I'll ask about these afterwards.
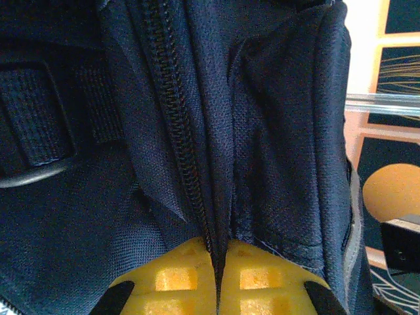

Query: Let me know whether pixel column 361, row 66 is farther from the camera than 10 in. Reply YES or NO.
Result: YES
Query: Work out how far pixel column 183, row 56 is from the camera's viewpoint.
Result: I'd say 3.0 in.
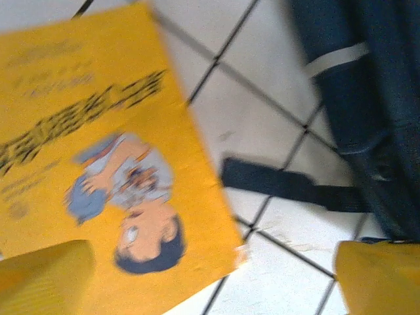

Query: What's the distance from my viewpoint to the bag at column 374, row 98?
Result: The bag at column 374, row 98 sits about 7.9 in away.
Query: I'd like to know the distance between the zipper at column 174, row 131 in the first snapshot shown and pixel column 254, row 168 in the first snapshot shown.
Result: Roughly 1.4 in in a straight line.
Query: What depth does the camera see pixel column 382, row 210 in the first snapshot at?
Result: Its depth is about 27.4 in.
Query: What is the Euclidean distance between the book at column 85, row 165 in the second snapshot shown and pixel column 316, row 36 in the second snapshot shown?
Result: That's roughly 7.6 in.
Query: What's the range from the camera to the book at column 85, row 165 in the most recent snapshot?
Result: Depth: 6.7 in.
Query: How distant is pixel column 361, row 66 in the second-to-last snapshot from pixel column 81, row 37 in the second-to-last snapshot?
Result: 28.9 in or so.
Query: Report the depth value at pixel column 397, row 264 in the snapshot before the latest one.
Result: Somewhere near 6.6 in.
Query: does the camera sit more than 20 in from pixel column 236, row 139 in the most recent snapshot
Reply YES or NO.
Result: NO
